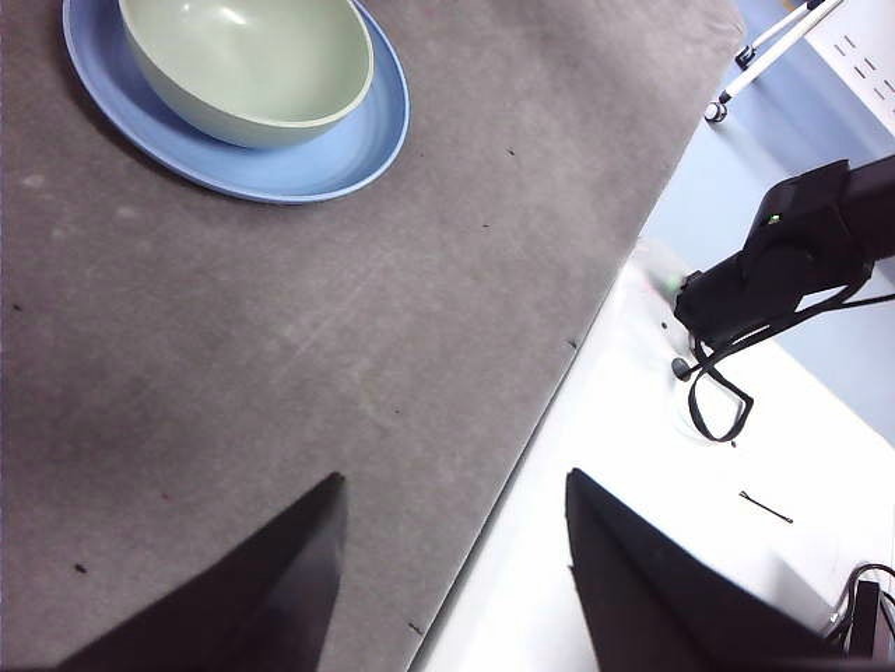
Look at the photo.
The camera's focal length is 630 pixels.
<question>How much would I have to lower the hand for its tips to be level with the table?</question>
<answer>approximately 22.0 centimetres</answer>
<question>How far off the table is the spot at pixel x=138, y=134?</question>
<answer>approximately 1.8 centimetres</answer>
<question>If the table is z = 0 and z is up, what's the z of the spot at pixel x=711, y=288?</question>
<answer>approximately 3.7 centimetres</answer>
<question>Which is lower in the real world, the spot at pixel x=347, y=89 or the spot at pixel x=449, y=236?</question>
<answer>the spot at pixel x=449, y=236</answer>
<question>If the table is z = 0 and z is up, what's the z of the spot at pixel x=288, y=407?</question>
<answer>approximately 0.0 centimetres</answer>
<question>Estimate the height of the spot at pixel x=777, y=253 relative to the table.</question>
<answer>approximately 10.1 centimetres</answer>
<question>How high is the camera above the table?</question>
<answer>approximately 32.9 centimetres</answer>
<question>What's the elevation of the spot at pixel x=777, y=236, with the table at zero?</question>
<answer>approximately 10.7 centimetres</answer>
